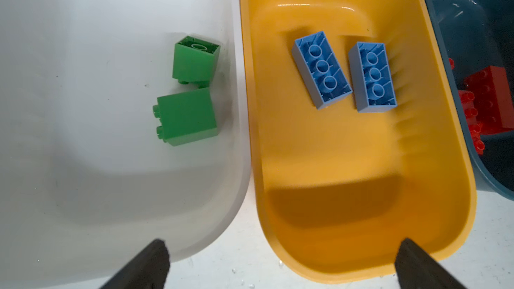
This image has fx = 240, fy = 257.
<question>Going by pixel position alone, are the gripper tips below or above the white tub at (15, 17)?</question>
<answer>below</answer>
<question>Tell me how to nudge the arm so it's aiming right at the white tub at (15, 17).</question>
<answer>left by 18.7 cm / up by 6.9 cm</answer>
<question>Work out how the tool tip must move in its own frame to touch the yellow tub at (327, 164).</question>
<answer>right by 4.7 cm / down by 5.2 cm / forward by 11.9 cm</answer>
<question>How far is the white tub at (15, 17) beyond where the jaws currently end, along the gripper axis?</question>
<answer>12.2 cm</answer>
